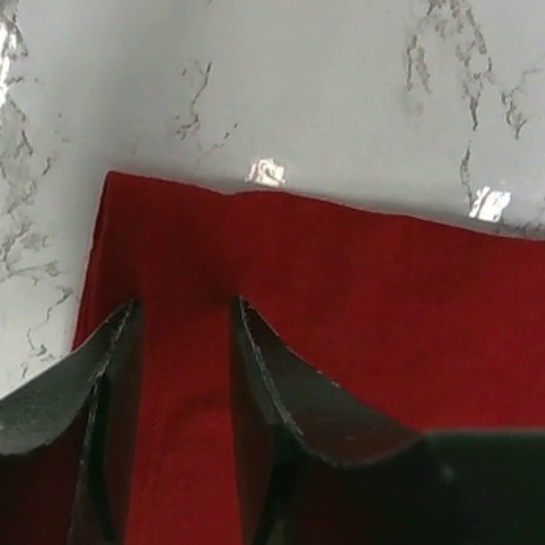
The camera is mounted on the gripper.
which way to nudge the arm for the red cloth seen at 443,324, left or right right
